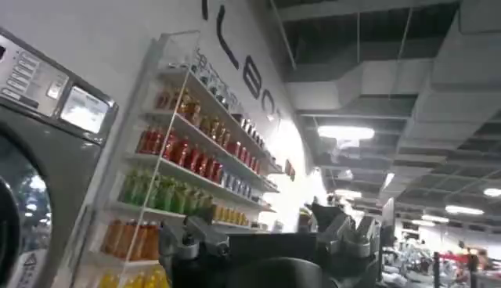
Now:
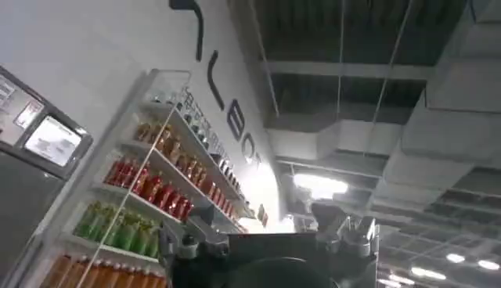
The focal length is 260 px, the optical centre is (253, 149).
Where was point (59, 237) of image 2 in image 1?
[107, 204]
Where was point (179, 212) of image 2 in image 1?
[209, 172]
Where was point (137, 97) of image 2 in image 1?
[152, 65]
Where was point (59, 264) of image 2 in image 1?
[112, 227]
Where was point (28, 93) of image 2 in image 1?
[52, 65]
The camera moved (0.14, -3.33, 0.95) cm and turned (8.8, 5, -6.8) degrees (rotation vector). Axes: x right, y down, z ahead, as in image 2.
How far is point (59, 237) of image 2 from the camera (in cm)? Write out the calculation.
Match in image 1: (107, 204)
Lens distortion: small
Without the rotation = (107, 204) rotated by (-8.8, -5, 6.8) degrees = (60, 231)
Parallax in y = 231 - 237 = -6 px, too small to triangulate
Estimated depth ~ 139.5 cm
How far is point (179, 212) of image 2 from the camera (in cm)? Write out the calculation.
Match in image 1: (209, 172)
Lens distortion: small
Without the rotation = (209, 172) rotated by (-8.8, -5, 6.8) degrees = (179, 207)
Parallax in y = 207 - 212 = -5 px, too small to triangulate
Estimated depth ~ 215.8 cm
